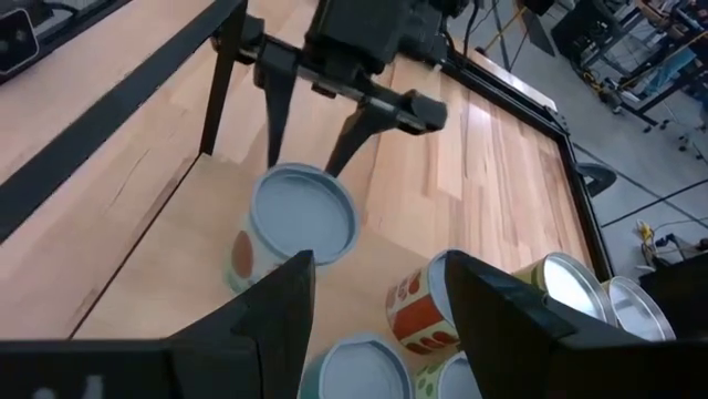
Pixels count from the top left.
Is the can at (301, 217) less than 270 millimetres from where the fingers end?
yes
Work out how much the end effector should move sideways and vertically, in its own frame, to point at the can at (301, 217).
41 millimetres left, 30 millimetres down
